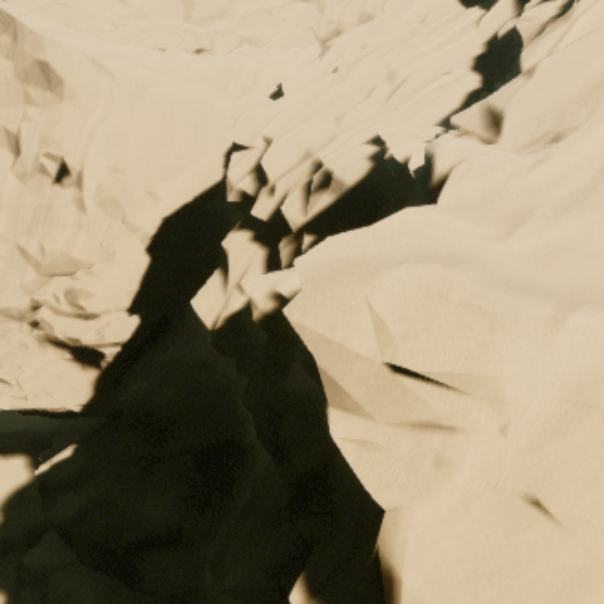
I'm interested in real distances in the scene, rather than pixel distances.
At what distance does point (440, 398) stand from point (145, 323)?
1728cm

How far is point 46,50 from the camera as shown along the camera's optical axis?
68.2ft

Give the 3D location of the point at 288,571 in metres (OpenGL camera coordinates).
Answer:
(-0.15, -3.43, -7.27)

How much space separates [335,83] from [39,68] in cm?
1021

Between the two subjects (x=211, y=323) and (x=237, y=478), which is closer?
(x=211, y=323)

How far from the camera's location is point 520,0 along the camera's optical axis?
15787 mm

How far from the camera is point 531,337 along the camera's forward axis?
535 cm

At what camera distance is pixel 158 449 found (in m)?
17.5

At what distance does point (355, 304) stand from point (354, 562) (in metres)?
3.22

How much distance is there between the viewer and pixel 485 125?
364 inches

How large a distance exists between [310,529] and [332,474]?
2.35 ft

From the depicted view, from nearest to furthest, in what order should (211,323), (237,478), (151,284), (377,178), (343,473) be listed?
1. (343,473)
2. (377,178)
3. (211,323)
4. (237,478)
5. (151,284)

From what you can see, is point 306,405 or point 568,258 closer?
point 568,258

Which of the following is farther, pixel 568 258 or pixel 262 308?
pixel 262 308

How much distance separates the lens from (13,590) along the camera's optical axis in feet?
75.7

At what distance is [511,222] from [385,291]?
8.76 feet

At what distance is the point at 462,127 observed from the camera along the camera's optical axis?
972cm

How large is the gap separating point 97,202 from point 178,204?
2.44m

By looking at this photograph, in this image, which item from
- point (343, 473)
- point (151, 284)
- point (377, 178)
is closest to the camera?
point (343, 473)

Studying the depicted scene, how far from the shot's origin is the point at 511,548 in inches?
200

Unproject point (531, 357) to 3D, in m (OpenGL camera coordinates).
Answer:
(2.20, -0.54, -5.27)

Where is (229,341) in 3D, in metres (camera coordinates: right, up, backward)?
(-1.37, -0.86, -12.39)

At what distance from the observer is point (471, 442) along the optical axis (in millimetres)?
5468
